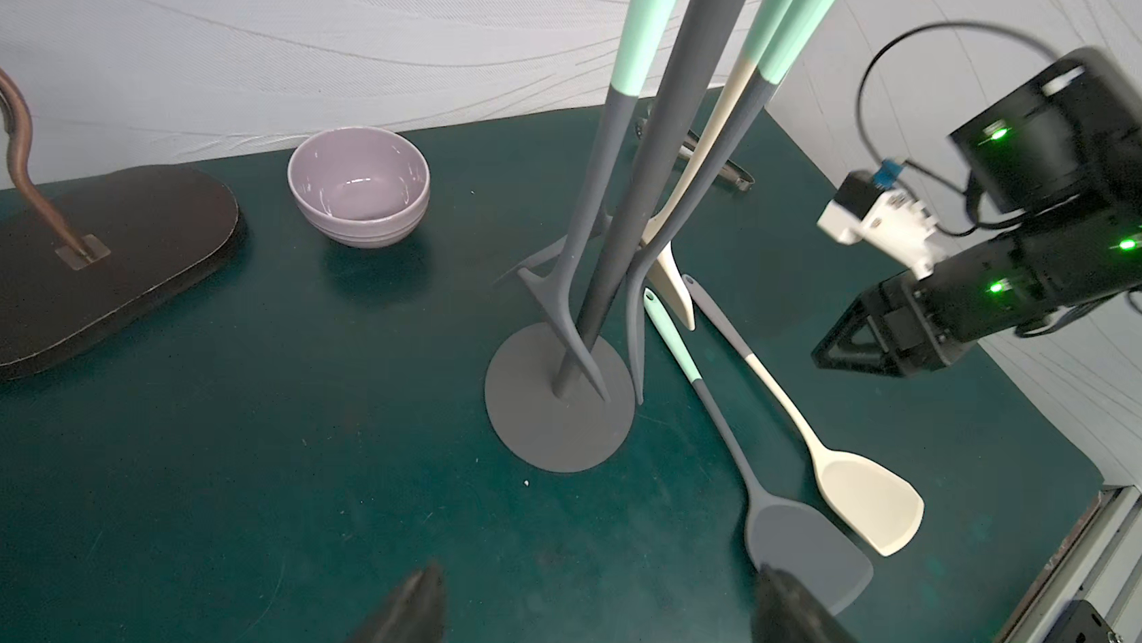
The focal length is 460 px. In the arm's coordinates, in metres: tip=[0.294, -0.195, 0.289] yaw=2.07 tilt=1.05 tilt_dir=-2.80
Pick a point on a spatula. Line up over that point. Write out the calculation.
Spatula: pixel (872, 498)
Where the gripper would land: (499, 635)
Offset right in the image ≈ 0.328 m
Offset up in the image ≈ 0.100 m
Image right, in the arm's axes = (cos(yaw), sin(yaw)) = (cos(2.07), sin(2.07)) = (-0.479, 0.878)
Image up, in the arm's axes = (-sin(yaw), cos(yaw)) = (-0.878, -0.479)
Move = offset right * image right + offset up * image up = 0.328 * (-0.479, 0.878) + 0.100 * (-0.878, -0.479) = (-0.245, 0.240) m
New position = tip + move = (0.294, -0.195) + (-0.245, 0.240) = (0.049, 0.045) m
Distance to move = sqrt((-0.245)^2 + 0.240^2) = 0.343 m
Lined up to begin with (within 0.02 m)? 0.343 >= 0.02, so no
